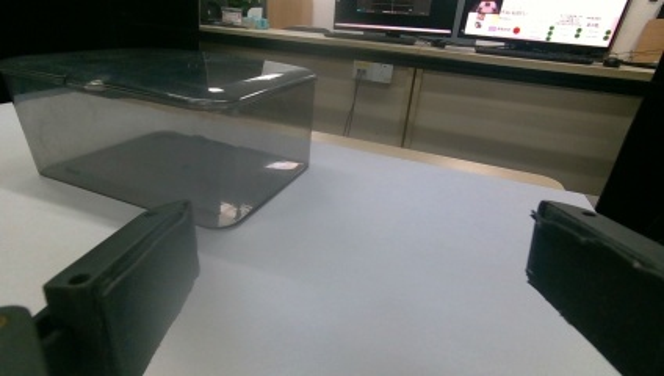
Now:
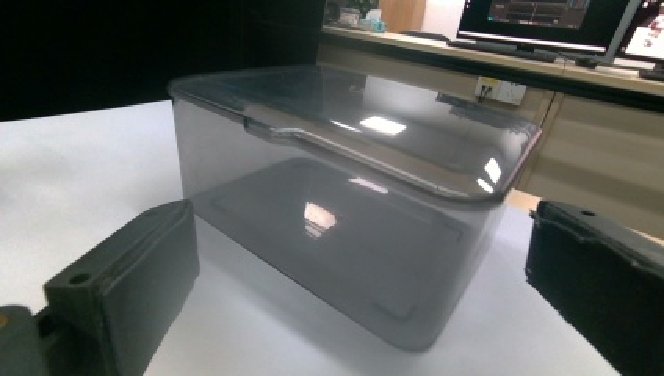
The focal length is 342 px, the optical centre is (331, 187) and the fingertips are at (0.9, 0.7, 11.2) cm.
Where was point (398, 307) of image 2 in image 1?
[210, 206]
